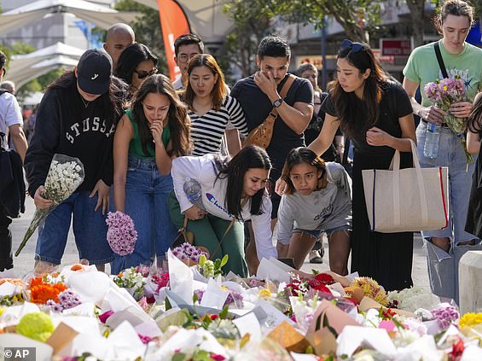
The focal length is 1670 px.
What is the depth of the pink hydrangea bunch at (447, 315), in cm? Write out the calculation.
Endpoints: (435, 320), (457, 308)
True size ≈ 10.9 cm
Size in the image = √((457 - 435)² + (320 - 308)²) = 25 px
Depth = focal length × true size / size in the image = 1670 × 10.9 / 25 = 728.1 cm
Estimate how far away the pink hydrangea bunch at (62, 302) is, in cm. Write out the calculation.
Endpoints: (49, 309), (77, 294)
True size ≈ 14.1 cm
Size in the image = √((77 - 49)² + (309 - 294)²) = 32 px
Depth = focal length × true size / size in the image = 1670 × 14.1 / 32 = 735.8 cm
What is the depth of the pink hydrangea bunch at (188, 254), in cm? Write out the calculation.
Endpoints: (172, 248), (199, 261)
True size ≈ 16.9 cm
Size in the image = √((199 - 172)² + (261 - 248)²) = 30 px
Depth = focal length × true size / size in the image = 1670 × 16.9 / 30 = 940.8 cm
